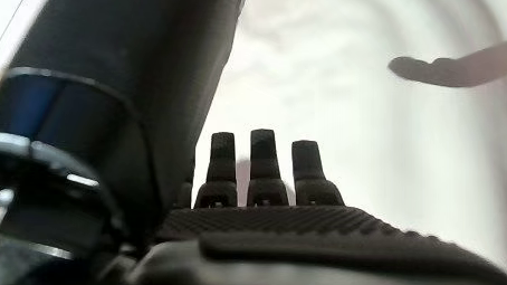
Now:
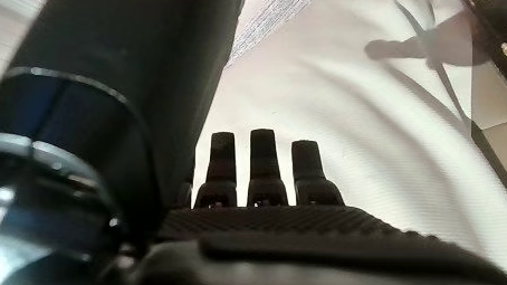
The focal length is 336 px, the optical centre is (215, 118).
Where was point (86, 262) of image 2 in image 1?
on the gripper
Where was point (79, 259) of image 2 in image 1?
on the gripper
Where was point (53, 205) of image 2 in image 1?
on the gripper
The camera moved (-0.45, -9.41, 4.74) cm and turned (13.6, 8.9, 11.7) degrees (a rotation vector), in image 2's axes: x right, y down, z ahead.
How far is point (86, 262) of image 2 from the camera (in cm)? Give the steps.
In image 1: it moves with the camera, so can't triangulate
Depth by eye ~ 5.6 cm
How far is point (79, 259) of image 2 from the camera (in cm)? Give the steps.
In image 1: it moves with the camera, so can't triangulate
Depth by eye ~ 5.6 cm
